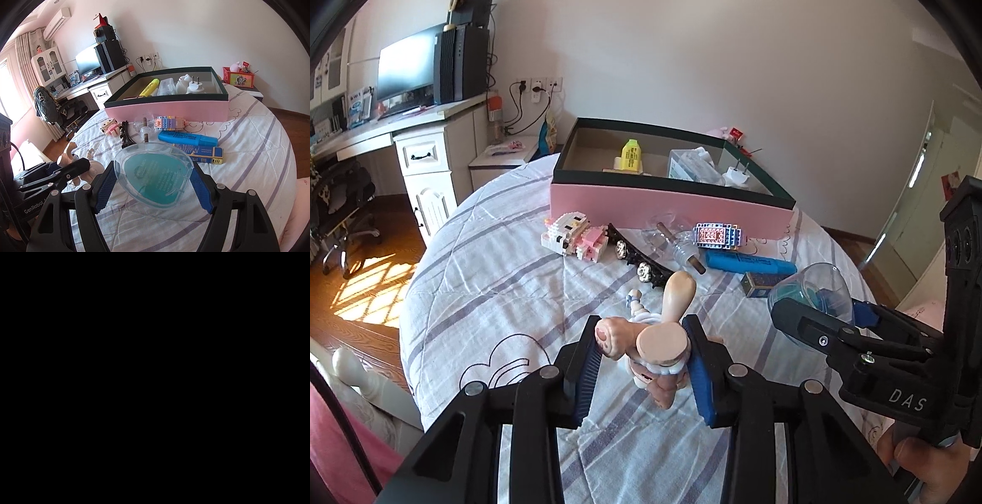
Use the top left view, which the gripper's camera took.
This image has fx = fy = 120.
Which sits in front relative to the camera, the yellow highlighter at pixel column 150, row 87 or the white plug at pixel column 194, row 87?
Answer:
Going with the white plug.
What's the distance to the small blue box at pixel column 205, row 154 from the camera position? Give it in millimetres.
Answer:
About 152 mm from the camera.
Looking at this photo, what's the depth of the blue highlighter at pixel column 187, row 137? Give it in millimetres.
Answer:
It's 184 mm away.
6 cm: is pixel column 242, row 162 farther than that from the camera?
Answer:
yes
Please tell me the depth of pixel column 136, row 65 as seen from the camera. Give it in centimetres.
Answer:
Somewhere near 132.4 cm.
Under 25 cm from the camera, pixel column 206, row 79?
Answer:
no
